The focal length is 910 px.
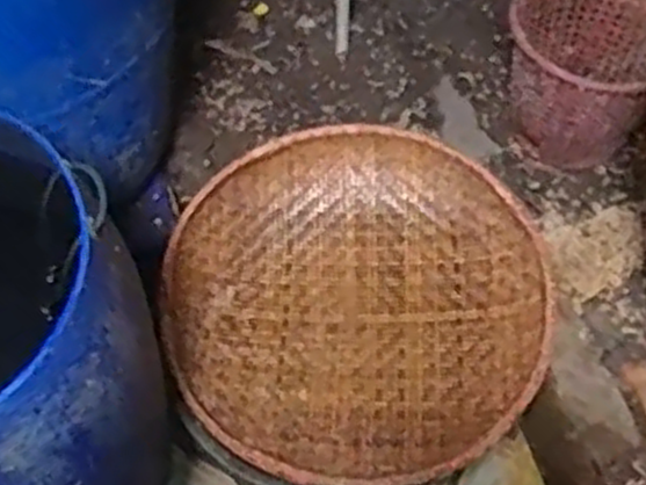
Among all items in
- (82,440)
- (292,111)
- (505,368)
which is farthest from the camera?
(292,111)

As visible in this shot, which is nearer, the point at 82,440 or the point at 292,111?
the point at 82,440

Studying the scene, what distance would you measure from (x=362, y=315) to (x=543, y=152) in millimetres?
524

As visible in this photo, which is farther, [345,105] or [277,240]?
[345,105]

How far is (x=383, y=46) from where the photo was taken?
6.034 ft

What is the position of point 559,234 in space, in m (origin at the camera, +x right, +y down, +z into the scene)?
(0.404, -0.013, 1.607)

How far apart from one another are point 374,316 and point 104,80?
0.53 meters

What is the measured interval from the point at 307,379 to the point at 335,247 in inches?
8.72

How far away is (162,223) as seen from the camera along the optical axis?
59.87 inches

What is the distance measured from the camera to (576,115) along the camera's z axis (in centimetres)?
156.5

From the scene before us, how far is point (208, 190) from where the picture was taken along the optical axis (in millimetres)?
1383

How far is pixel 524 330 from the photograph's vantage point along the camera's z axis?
4.278ft

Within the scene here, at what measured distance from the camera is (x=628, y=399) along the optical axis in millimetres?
1415

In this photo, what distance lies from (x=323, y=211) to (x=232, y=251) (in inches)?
6.30

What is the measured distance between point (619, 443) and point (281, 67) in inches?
36.32

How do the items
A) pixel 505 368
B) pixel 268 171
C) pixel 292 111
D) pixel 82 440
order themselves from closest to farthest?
pixel 82 440 < pixel 505 368 < pixel 268 171 < pixel 292 111

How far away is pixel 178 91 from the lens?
5.445 feet

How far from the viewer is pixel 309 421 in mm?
1288

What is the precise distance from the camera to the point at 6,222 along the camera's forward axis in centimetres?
117.2

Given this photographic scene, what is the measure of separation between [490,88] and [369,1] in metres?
0.32

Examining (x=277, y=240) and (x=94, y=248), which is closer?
(x=94, y=248)

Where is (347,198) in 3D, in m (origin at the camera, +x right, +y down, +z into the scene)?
(0.038, -0.069, 1.449)

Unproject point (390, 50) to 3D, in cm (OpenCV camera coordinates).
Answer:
(13.3, -38.3, 183.4)
